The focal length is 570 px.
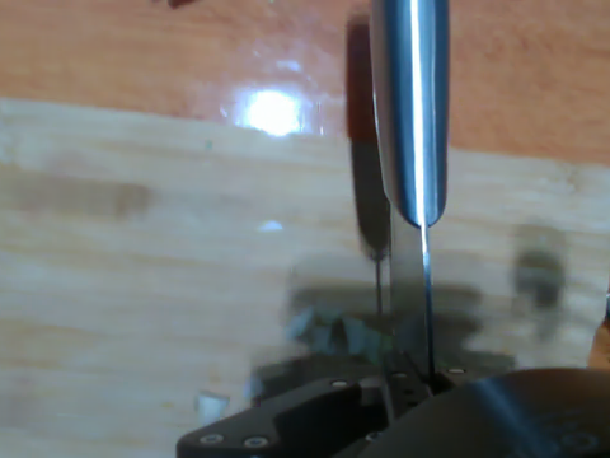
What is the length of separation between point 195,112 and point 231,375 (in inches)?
5.54

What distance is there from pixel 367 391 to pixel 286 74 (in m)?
0.21

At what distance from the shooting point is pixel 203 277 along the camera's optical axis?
297 mm

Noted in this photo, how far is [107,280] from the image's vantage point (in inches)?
11.61

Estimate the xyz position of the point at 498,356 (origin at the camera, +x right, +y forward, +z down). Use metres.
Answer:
(0.103, 0.305, 0.068)

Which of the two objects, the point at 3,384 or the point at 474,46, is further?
the point at 474,46

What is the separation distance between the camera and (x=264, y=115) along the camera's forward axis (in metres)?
0.31

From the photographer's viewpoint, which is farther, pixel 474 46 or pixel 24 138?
pixel 474 46

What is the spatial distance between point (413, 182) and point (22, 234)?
212mm

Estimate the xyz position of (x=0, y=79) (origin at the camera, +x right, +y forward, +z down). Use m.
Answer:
(-0.161, 0.307, -0.079)

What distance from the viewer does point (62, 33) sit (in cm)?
30.8

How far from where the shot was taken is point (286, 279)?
0.30m

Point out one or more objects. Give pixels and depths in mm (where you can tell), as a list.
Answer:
- blade (412, 293)
- board (112, 266): 295 mm

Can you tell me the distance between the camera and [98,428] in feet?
0.97

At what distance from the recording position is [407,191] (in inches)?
7.09

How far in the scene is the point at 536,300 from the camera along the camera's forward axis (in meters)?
0.30

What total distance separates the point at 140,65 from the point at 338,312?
16.9 cm
